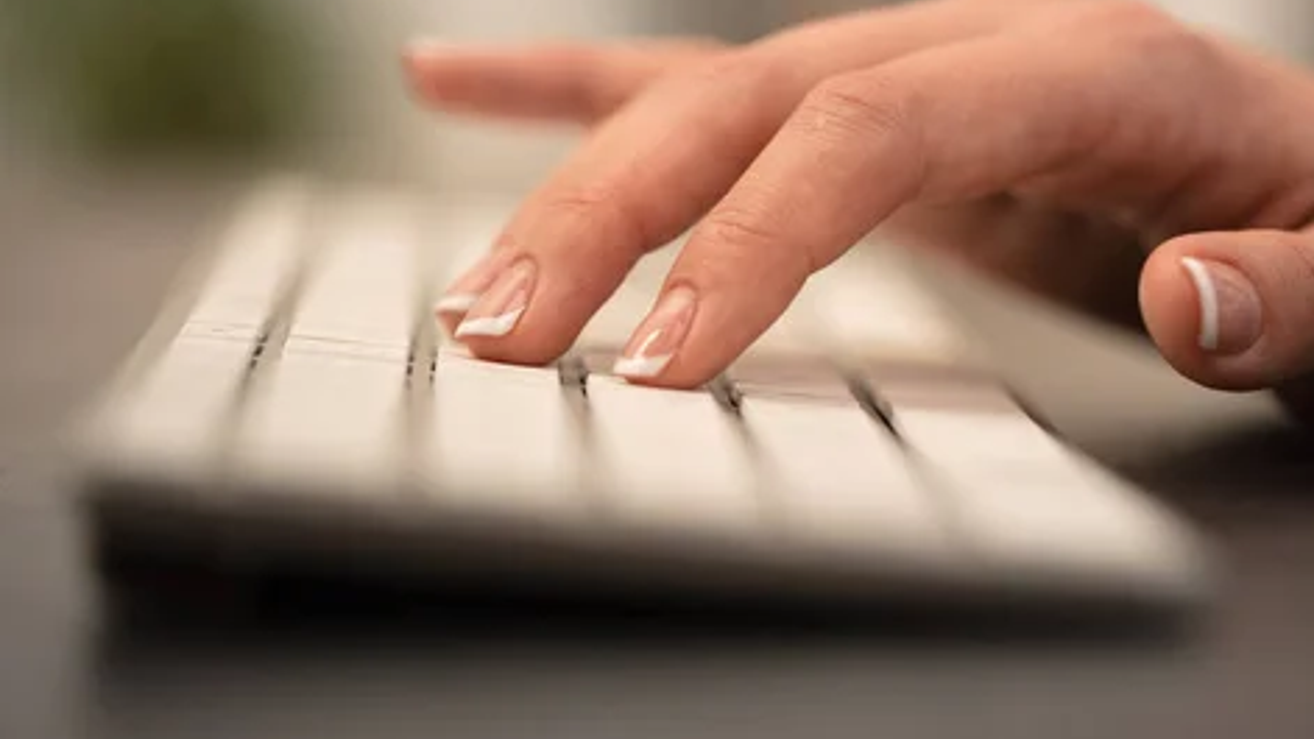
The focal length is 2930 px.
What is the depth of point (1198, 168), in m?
0.435
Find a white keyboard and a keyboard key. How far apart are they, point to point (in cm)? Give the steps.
White keyboard: at (595, 453), depth ~ 31.6 cm
Keyboard key: at (1030, 494), depth ~ 31.7 cm
Offset in the image plane ~ 4.7 cm
Depth offset = 31.7 - 31.6 = 0.1 cm
Straight-line distance = sqrt(offset in the image plane**2 + depth offset**2) = sqrt(4.7**2 + 0.1**2) = 4.7 cm
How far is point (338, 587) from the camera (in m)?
0.296
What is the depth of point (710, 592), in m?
0.299
